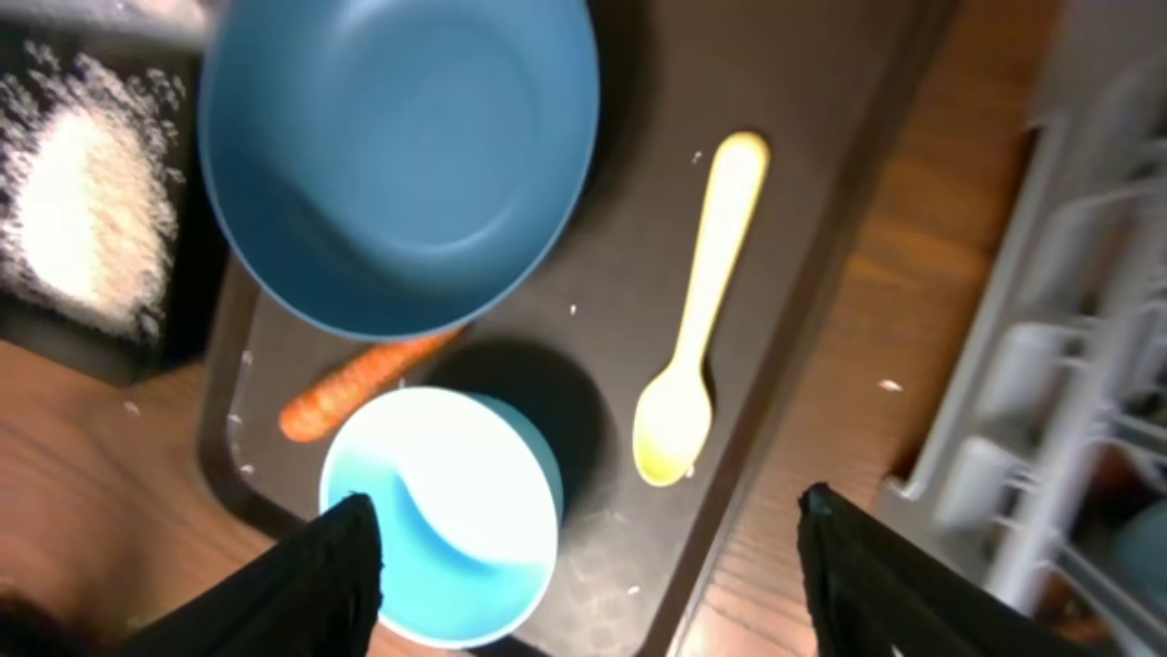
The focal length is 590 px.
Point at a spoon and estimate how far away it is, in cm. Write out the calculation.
Position in the image: (675, 409)
Opposite edges: (656, 486), (745, 132)
Apparent size = sqrt((745 - 656)**2 + (486 - 132)**2) = 365 px
Actual size ~ 16.6 cm
Distance from the camera = focal length * actual size / apparent size = 590 * 16.6 / 365 = 26.8 cm
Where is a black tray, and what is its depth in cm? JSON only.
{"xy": [792, 70], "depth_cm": 25.7}
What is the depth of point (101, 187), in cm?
37.0
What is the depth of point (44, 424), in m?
0.404
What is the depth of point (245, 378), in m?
0.350
